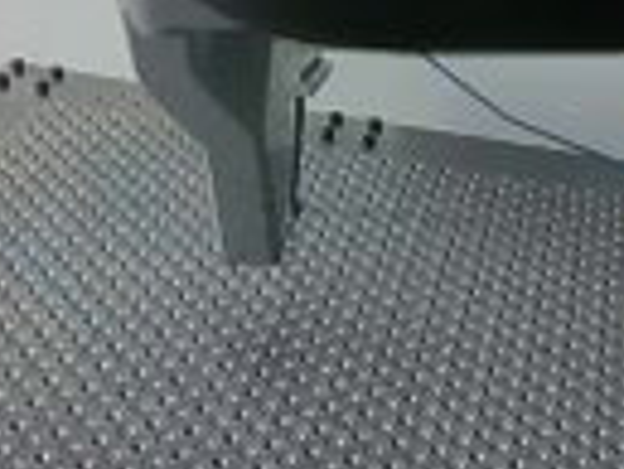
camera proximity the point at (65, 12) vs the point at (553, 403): the point at (553, 403)
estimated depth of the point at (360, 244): 35.9 inches
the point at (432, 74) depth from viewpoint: 60.1 inches
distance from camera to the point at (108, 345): 31.2 inches
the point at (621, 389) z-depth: 31.1 inches
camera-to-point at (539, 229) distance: 37.2 inches
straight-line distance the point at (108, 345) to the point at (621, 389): 10.9 inches
